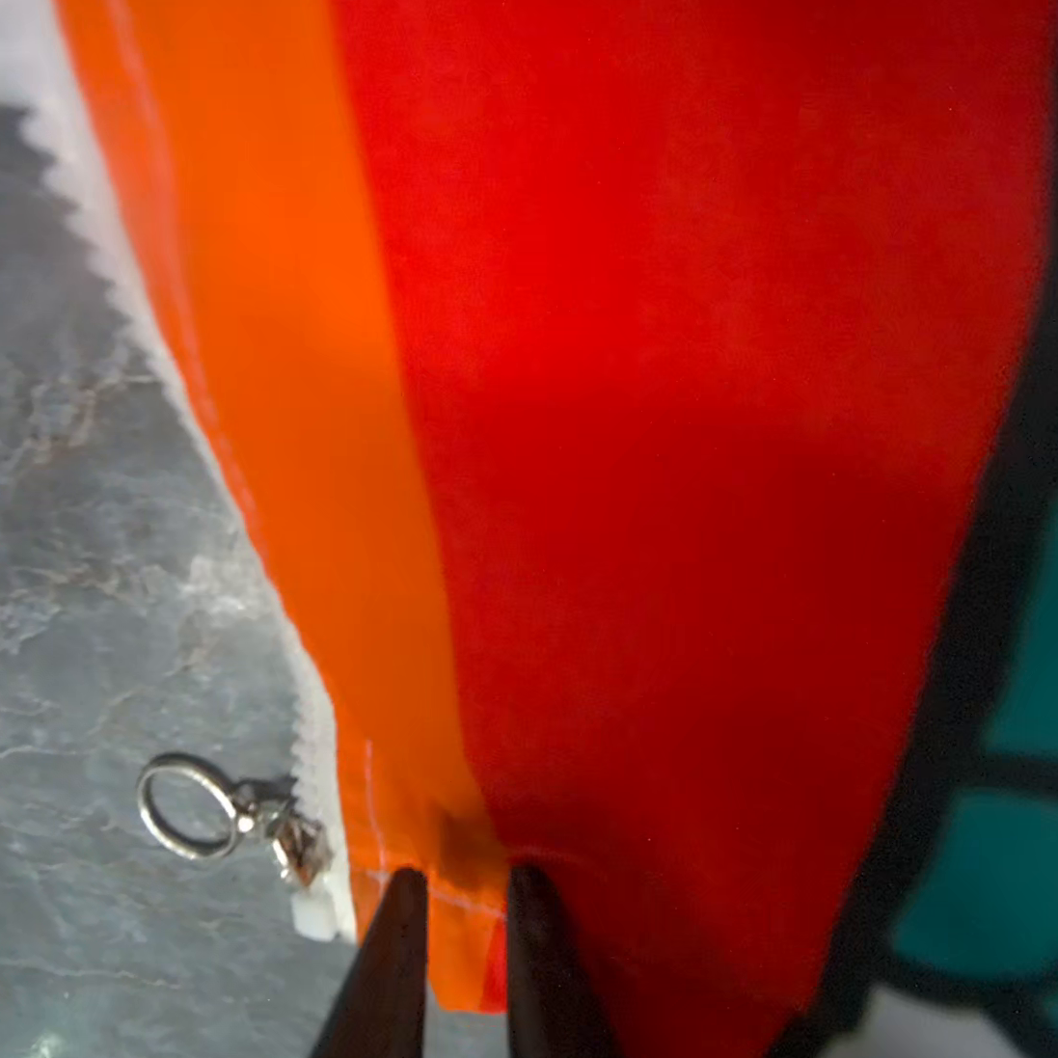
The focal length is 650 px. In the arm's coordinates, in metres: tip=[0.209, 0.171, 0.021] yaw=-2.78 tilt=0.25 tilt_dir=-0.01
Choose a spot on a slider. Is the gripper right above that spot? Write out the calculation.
Slider: at (301, 847)
Going straight down, the gripper lands at: (468, 857)
Gap right in the picture ≈ -0.031 m
Gap up in the picture ≈ -0.008 m
Picture right, in the arm's axes = (cos(yaw), sin(yaw)) = (cos(-2.78), sin(-2.78)) = (-0.935, -0.354)
Picture up, in the arm's axes = (-sin(yaw), cos(yaw)) = (0.354, -0.935)
Move = gap right * picture right + gap up * picture up = -0.031 * (-0.935, -0.354) + (-0.008) * (0.354, -0.935) = (0.026, 0.018) m
New position = tip + move = (0.209, 0.171) + (0.026, 0.018) = (0.235, 0.189) m
Length of the move = sqrt(0.026^2 + 0.018^2) = 0.032 m
Lined up (within 0.02 m)? 0.032 >= 0.02, so no
